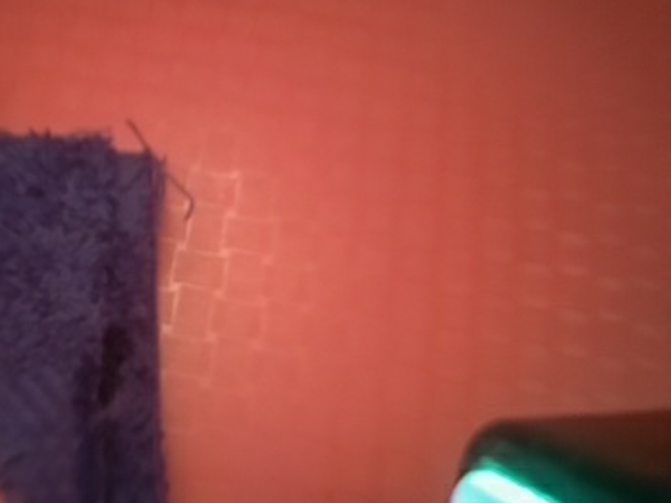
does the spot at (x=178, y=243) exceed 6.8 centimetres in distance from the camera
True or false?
true

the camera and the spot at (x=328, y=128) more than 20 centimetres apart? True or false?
false

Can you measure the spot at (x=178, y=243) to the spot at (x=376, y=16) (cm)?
about 7.2 centimetres

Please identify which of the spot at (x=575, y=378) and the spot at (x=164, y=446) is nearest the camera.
the spot at (x=164, y=446)

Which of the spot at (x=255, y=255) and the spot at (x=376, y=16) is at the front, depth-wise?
the spot at (x=255, y=255)

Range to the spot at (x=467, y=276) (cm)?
about 13.3 centimetres

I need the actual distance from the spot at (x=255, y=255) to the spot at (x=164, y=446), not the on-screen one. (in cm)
about 4.1 centimetres

